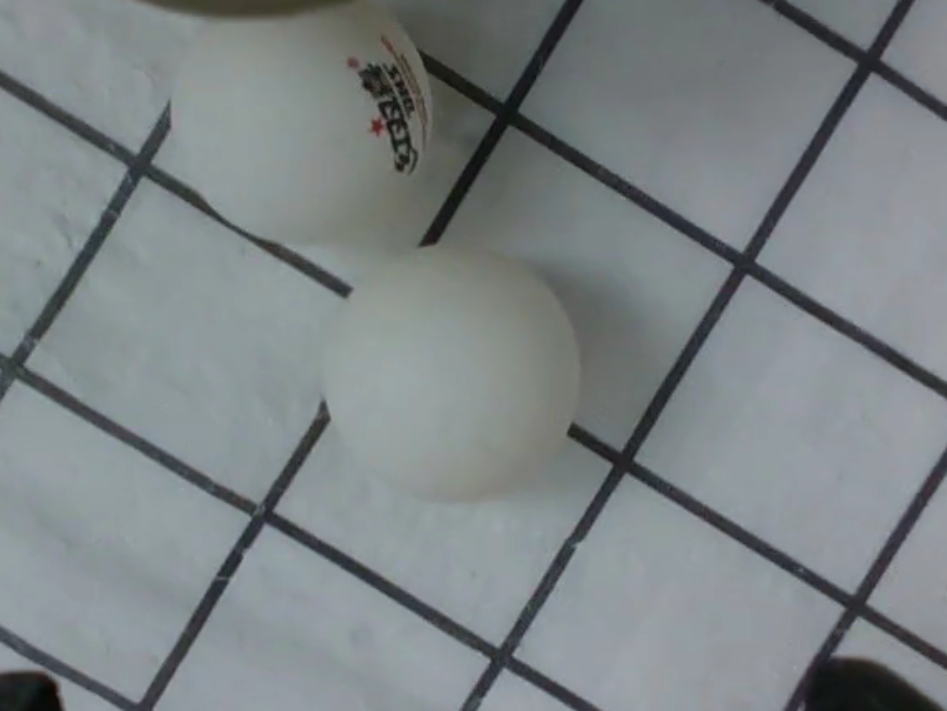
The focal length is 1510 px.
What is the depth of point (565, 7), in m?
0.261
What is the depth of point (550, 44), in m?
0.261
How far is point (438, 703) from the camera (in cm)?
26.1
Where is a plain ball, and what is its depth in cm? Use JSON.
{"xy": [455, 370], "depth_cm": 22.9}
